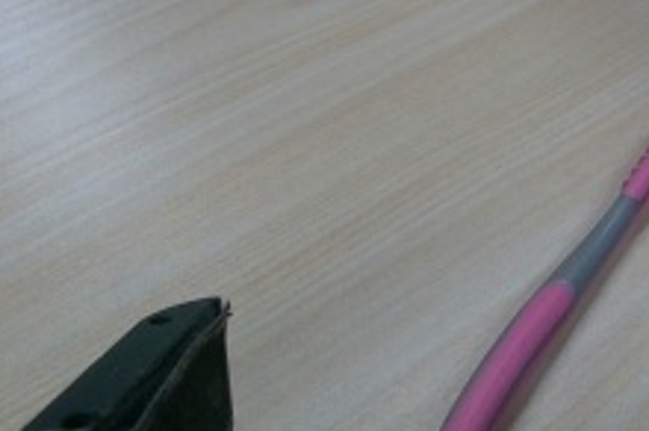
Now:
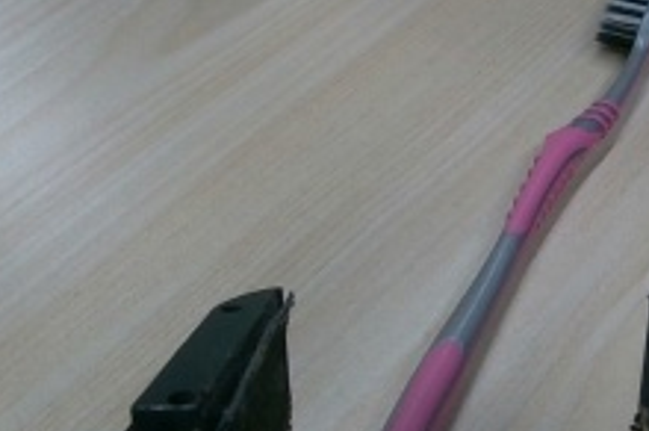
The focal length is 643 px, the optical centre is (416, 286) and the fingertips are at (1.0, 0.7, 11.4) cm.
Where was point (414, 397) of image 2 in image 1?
[521, 328]
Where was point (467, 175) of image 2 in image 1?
[583, 147]
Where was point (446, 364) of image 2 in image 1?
[557, 304]
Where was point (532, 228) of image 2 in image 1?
out of view
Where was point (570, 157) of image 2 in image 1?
out of view
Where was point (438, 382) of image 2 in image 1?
[546, 318]
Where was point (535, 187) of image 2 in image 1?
out of view
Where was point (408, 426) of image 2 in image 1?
[512, 356]
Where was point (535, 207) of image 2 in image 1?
out of view
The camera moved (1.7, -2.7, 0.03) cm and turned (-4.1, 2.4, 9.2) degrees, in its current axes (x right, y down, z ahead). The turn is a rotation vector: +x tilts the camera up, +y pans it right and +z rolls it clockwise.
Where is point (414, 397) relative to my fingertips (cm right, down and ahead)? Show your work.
In image 1: (521, 328)
Lens distortion: small
With the camera's turn undone = (521, 328) rotated by (4.1, -2.4, -9.2) degrees = (495, 267)
Disparity in y = 267 − 397 = -130 px
Pixels from centre = 267 − 286 = -19 px
Depth = (focal length × move down − pixels from centre × move ahead) / disparity = (643 × (-2.7) − (-19) × 0.03) / (-130) = (-1736.1 − (-0.57)) / (-130) = -1735.53 / (-130) = 13.4 cm
Right of the camera = (x − centre x) × depth / focal length = (414 − 416) × 13.4 / 643 = 0.0 cm
Down from the camera = (y − centre y) × depth / focal length = (397 − 286) × 13.4 / 643 = 2.3 cm
Offset = (right, down, depth) − fingertips = (0.0, 2.3, 13.4) − (1.0, 0.7, 11.4) = (-1.0, 1.6, 2.0) cm
Would closing now pinch that exact spot? no
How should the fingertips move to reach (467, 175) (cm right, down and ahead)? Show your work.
In image 1: (583, 147)
Lens distortion: small
With the camera's turn undone = (583, 147) rotated by (4.1, -2.4, -9.2) degrees = (529, 76)
Disparity in y = 76 − 175 = -99 px
Pixels from centre = 76 − 286 = -210 px
Depth = (focal length × move down − pixels from centre × move ahead) / disparity = (643 × (-2.7) − (-210) × 0.03) / (-99) = (-1736.1 − (-6.3)) / (-99) = -1729.8 / (-99) = 17.5 cm
Right of the camera = (x − centre x) × depth / focal length = (467 − 416) × 17.5 / 643 = 1.4 cm
Down from the camera = (y − centre y) × depth / focal length = (175 − 286) × 17.5 / 643 = -3.0 cm
Offset = (right, down, depth) − fingertips = (1.4, -3.0, 17.5) − (1.0, 0.7, 11.4) = (0.4, -3.7, 6.1) cm
Would closing now pinch that exact spot? no
